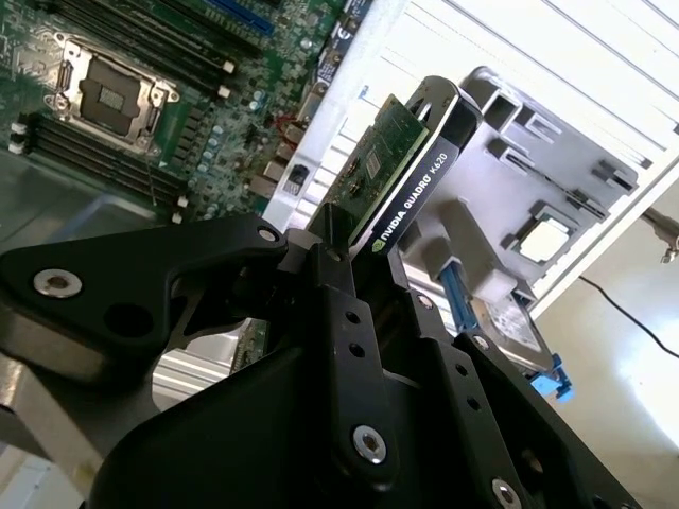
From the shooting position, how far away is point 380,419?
0.07m

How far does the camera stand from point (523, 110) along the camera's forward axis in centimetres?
37.9

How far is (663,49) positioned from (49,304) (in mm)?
501

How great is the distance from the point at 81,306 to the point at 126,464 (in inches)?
1.02

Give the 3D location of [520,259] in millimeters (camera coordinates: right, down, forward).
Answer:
(210, 7, 483)

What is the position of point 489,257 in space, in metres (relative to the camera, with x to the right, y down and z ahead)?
(0.124, 0.003, 0.345)

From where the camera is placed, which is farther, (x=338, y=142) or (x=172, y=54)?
(x=338, y=142)

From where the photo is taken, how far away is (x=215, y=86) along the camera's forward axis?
357 mm

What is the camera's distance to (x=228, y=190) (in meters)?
0.41

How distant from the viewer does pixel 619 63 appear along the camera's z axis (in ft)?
1.25

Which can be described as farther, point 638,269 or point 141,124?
point 638,269

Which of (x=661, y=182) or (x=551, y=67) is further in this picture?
(x=661, y=182)

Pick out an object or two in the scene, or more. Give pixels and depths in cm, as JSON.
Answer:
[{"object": "gpu", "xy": [398, 171], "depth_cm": 12.9}, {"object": "holder", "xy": [552, 159], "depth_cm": 41.8}, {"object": "motherboard", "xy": [160, 95], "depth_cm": 36.0}]

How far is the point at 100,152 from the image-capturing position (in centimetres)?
38.6

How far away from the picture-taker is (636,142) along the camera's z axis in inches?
16.61

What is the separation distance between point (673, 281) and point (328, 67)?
191.3cm

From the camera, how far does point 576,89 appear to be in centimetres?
39.3

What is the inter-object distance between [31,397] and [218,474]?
1.29 inches
